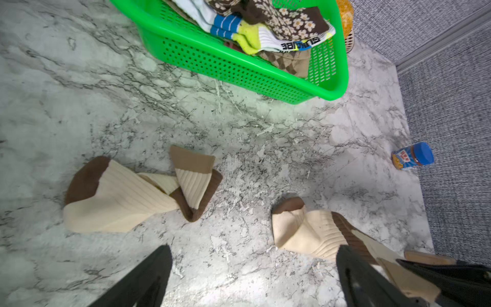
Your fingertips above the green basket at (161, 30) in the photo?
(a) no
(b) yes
(a)
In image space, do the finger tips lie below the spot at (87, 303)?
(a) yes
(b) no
(b)
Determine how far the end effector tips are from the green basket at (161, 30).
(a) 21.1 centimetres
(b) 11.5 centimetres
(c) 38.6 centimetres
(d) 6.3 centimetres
(a)
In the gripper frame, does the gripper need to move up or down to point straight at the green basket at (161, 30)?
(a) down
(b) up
(b)
